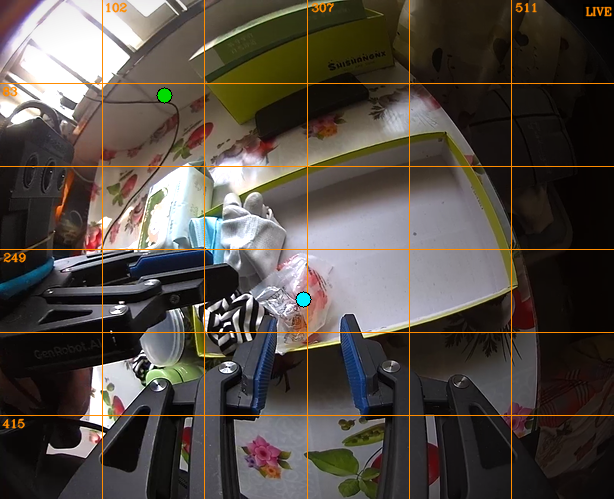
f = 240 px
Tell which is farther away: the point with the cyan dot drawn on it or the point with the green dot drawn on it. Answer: the point with the green dot drawn on it
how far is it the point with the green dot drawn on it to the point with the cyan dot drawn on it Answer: about 55.9cm
